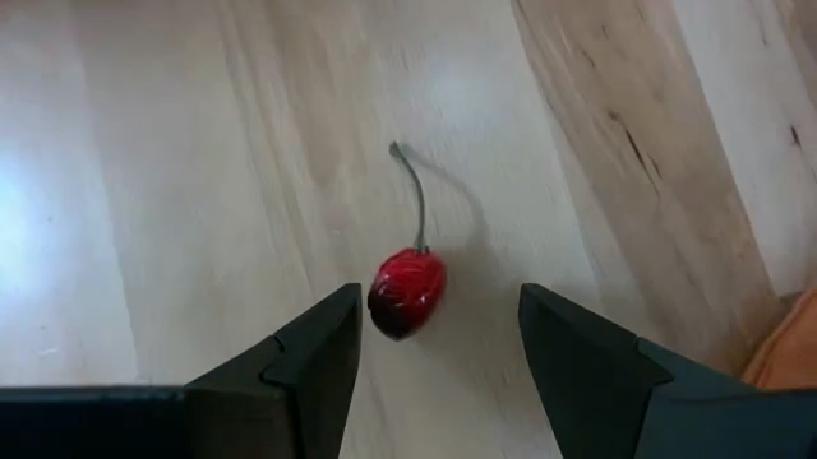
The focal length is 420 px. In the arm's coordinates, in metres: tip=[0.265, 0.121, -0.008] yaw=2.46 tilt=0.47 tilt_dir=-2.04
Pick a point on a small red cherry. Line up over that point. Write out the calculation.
Small red cherry: pixel (407, 292)
Spot straight below the gripper: (450, 303)
Offset right in the picture ≈ -0.010 m
Offset up in the picture ≈ 0.004 m
Picture right, in the arm's axes = (cos(yaw), sin(yaw)) = (cos(2.46), sin(2.46)) = (-0.777, 0.630)
Picture up, in the arm's axes = (-sin(yaw), cos(yaw)) = (-0.630, -0.777)
Move = offset right * picture right + offset up * picture up = -0.010 * (-0.777, 0.630) + 0.004 * (-0.630, -0.777) = (0.005, -0.009) m
Goal = tip + move = (0.265, 0.121) + (0.005, -0.009) = (0.270, 0.112) m
Length of the move = sqrt(0.005^2 + (-0.009)^2) = 0.010 m
Already lined up (within 0.02 m)? 0.010 < 0.02, so yes
